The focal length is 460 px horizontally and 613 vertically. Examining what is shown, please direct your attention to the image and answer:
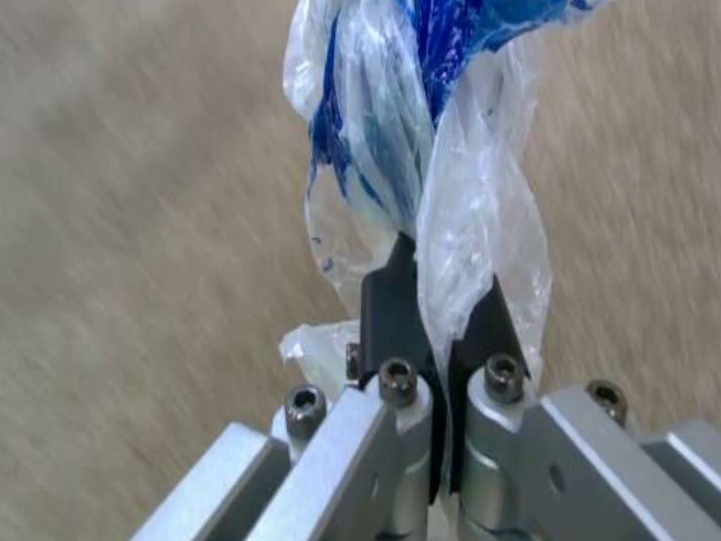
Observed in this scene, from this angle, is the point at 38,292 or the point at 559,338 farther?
the point at 38,292

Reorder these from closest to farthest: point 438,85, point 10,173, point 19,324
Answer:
point 438,85, point 19,324, point 10,173

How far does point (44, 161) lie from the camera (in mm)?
287

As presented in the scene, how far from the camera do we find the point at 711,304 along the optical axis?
200 millimetres

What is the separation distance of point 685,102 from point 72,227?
347mm

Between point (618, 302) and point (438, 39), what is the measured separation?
0.146 m

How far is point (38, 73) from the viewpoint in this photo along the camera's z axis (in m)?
0.325

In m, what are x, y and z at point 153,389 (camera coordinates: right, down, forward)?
(-0.094, 0.041, 0.215)

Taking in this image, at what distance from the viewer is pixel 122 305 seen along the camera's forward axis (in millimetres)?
236

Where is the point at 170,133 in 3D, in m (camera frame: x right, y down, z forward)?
(-0.114, -0.062, 0.283)

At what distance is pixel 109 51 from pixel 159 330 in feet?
0.604

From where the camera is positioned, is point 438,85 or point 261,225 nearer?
point 438,85

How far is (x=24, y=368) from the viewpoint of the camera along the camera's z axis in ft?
0.749

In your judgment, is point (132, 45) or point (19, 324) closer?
point (19, 324)

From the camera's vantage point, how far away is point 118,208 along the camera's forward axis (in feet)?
0.862

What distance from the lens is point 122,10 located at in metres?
0.346

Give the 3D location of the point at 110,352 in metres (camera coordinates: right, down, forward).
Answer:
(-0.119, 0.029, 0.226)

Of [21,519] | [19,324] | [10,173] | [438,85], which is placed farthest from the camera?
[10,173]

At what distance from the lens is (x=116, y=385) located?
0.218 m

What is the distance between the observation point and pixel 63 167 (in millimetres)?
282

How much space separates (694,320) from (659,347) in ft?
0.067

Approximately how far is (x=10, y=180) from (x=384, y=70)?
0.271 meters

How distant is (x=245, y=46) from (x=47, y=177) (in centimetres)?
13.4
